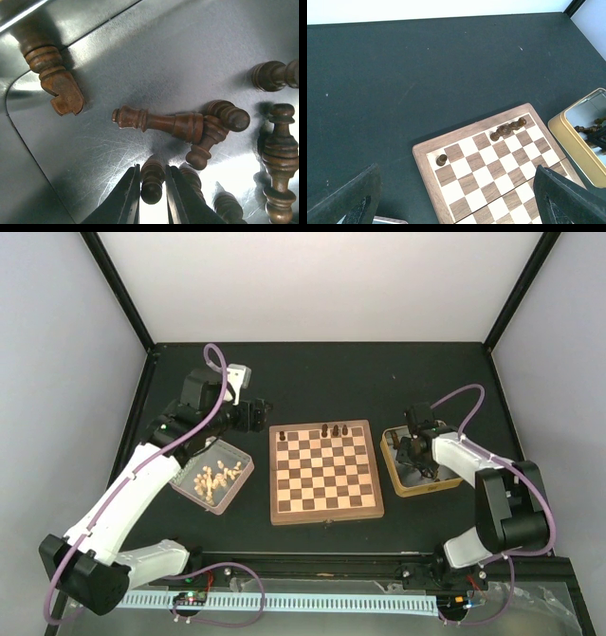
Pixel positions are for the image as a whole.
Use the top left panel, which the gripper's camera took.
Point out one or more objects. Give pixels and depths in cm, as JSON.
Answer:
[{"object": "knight", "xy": [56, 84], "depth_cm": 9.4}]

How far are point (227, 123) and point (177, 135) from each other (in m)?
0.025

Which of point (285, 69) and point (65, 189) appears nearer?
point (285, 69)

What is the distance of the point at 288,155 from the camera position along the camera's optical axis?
9.3 cm

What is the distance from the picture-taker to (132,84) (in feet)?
0.355

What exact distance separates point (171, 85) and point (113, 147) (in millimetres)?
52

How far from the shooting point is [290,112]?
0.311ft

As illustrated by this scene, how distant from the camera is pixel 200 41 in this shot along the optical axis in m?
0.103

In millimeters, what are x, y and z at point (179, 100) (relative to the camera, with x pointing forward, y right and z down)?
(108, 19, -7)

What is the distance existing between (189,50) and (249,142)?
0.213 feet

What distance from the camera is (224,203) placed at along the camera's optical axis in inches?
4.27

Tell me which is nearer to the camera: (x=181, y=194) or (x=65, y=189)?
(x=181, y=194)

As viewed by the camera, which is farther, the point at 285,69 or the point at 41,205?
the point at 41,205

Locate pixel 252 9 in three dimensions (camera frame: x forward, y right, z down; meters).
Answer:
(0.100, 0.058, -0.057)

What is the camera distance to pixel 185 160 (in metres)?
0.112

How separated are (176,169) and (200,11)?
86 mm

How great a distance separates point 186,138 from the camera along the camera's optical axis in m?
0.094

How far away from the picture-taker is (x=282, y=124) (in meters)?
0.097
